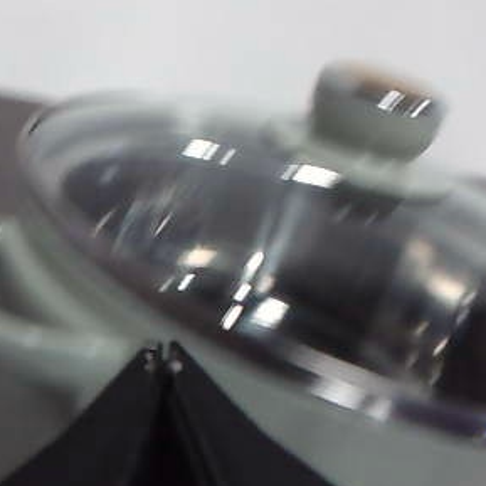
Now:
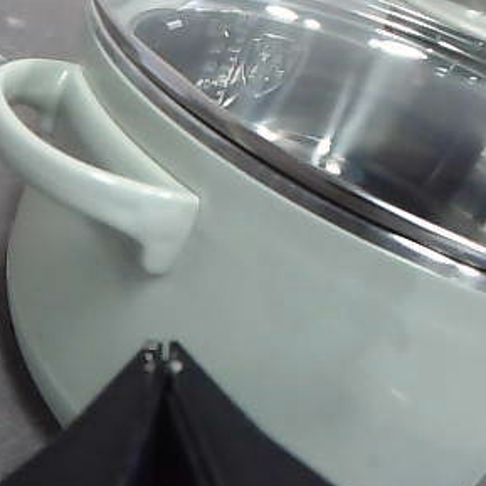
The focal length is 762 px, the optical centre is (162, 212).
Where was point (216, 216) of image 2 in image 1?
hidden
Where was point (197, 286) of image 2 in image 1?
hidden
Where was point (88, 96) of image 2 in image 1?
[19, 257]
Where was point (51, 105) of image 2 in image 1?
out of view
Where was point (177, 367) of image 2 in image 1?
on the gripper
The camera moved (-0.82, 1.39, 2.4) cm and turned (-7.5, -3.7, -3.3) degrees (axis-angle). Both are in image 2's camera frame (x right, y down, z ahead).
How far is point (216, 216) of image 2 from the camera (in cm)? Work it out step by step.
Match in image 1: hidden, so can't triangulate
Depth by eye ≈ 19.5 cm
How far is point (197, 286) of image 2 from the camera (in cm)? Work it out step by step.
Match in image 1: hidden, so can't triangulate
Depth by eye ≈ 20.3 cm
